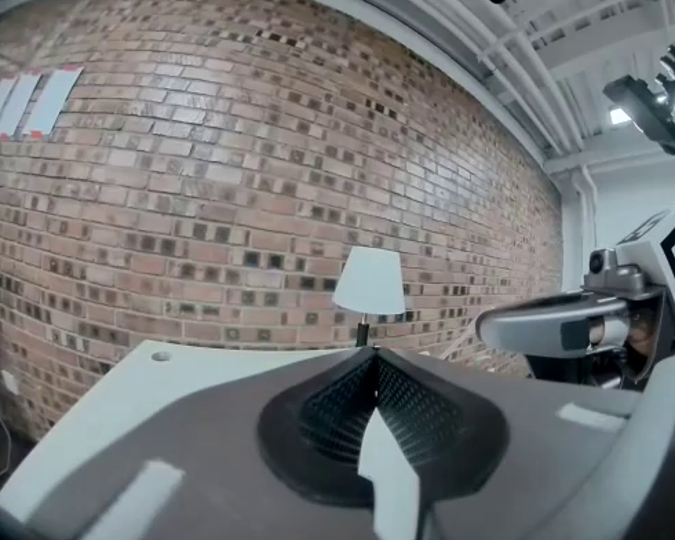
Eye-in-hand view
Prompt: is the camera less than 100 cm away from the point at <197, 306>
(Y/N)
Response: Y.

Prompt: Where in the image do you see the brick wall, and how far from the camera (in centimeters)?
Response: <207, 170>, 56.6 cm

